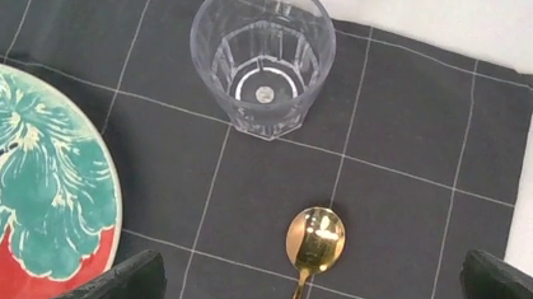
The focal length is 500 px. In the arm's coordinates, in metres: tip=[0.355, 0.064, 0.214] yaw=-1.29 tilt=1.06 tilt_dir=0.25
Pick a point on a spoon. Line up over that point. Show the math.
Spoon: pixel (316, 238)
Where the gripper would land: (297, 276)
Error right in the picture ≈ 0.013 m
Error up in the picture ≈ 0.026 m
Picture right, in the arm's axes = (cos(yaw), sin(yaw)) = (cos(-1.29), sin(-1.29)) = (0.277, -0.961)
Picture up, in the arm's axes = (-sin(yaw), cos(yaw)) = (0.961, 0.277)
Move = error right × picture right + error up × picture up = 0.013 × (0.277, -0.961) + 0.026 × (0.961, 0.277) = (0.029, -0.005) m
Goal = tip + move = (0.355, 0.064) + (0.029, -0.005) = (0.384, 0.059) m
Distance to move = √(0.029² + (-0.005)²) = 0.029 m
Lined up already (within 0.02 m)? 0.029 ≥ 0.02, so no
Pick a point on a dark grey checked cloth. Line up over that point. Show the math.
Dark grey checked cloth: pixel (411, 136)
Where the gripper would land: (297, 276)
Error right in the picture ≈ 0.087 m
Error up in the picture ≈ 0.105 m
Picture right, in the arm's axes = (cos(yaw), sin(yaw)) = (cos(-1.29), sin(-1.29)) = (0.277, -0.961)
Picture up, in the arm's axes = (-sin(yaw), cos(yaw)) = (0.961, 0.277)
Move = error right × picture right + error up × picture up = 0.087 × (0.277, -0.961) + 0.105 × (0.961, 0.277) = (0.125, -0.055) m
Goal = tip + move = (0.355, 0.064) + (0.125, -0.055) = (0.480, 0.009) m
Distance to move = √(0.125² + (-0.055)²) = 0.137 m
Lined up already (within 0.02 m)? 0.137 ≥ 0.02, so no
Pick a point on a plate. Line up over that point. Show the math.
Plate: pixel (15, 197)
Where the gripper would land: (297, 276)
Error right in the picture ≈ -0.193 m
Error up in the picture ≈ 0.054 m
Picture right, in the arm's axes = (cos(yaw), sin(yaw)) = (cos(-1.29), sin(-1.29)) = (0.277, -0.961)
Picture up, in the arm's axes = (-sin(yaw), cos(yaw)) = (0.961, 0.277)
Move = error right × picture right + error up × picture up = -0.193 × (0.277, -0.961) + 0.054 × (0.961, 0.277) = (-0.002, 0.200) m
Goal = tip + move = (0.355, 0.064) + (-0.002, 0.200) = (0.353, 0.264) m
Distance to move = √((-0.002)² + 0.200²) = 0.200 m
Lined up already (within 0.02 m)? 0.200 ≥ 0.02, so no
